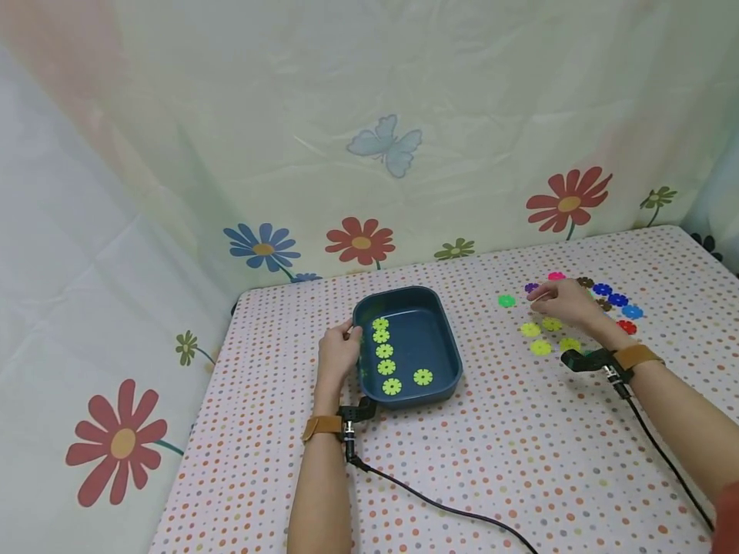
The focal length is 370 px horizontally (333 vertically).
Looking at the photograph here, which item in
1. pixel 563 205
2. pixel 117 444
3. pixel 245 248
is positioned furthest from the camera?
pixel 245 248

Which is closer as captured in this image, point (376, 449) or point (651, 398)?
point (651, 398)

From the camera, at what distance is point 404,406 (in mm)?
600

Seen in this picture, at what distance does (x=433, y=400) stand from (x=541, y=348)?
0.211 meters

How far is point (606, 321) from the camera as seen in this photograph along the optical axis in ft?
1.579

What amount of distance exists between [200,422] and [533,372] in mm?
590

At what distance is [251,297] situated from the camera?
0.902 meters

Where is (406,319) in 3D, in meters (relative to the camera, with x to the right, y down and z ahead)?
(0.075, 0.095, 0.730)

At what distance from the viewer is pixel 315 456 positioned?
1.563ft

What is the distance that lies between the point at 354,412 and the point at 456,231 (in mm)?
457

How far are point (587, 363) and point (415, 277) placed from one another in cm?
40.7

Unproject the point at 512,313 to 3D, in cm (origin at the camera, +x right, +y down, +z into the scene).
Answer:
(27.3, 7.7, 68.2)

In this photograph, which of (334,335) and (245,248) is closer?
(334,335)

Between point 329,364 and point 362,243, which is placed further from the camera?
point 362,243

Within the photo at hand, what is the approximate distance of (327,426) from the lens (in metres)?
0.499

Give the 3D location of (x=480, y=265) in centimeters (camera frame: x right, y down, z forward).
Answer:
(24.6, -2.9, 80.3)

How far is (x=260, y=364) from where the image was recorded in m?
0.744

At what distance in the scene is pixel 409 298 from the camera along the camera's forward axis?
0.764 meters

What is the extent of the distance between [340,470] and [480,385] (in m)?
0.261

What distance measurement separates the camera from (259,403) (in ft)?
2.223

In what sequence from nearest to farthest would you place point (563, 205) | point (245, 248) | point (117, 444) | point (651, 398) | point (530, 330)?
point (651, 398)
point (117, 444)
point (530, 330)
point (563, 205)
point (245, 248)

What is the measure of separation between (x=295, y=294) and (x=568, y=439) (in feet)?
2.062

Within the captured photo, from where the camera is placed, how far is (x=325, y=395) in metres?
0.530
